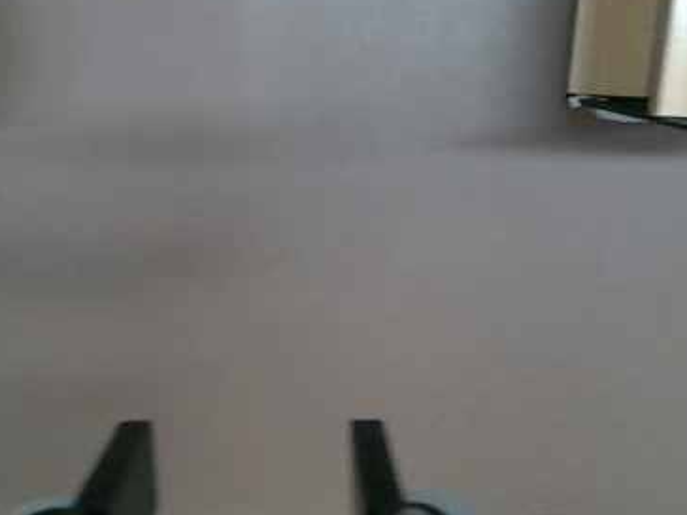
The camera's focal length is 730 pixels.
(1) What's the camera depth reading for the surface at 661,263? Measure in inches. Round it.
Solution: 24
(2) Could you tell me how far apart the surface at 255,317 and the surface at 661,263 really are? Measure in inches. Round it.
Solution: 13
(3) what is distance of the surface at 606,93 to the camera
Measure in inches. Round it.
Solution: 20
(4) What's the depth to the surface at 255,317? Measure in inches. Round it.
Solution: 24
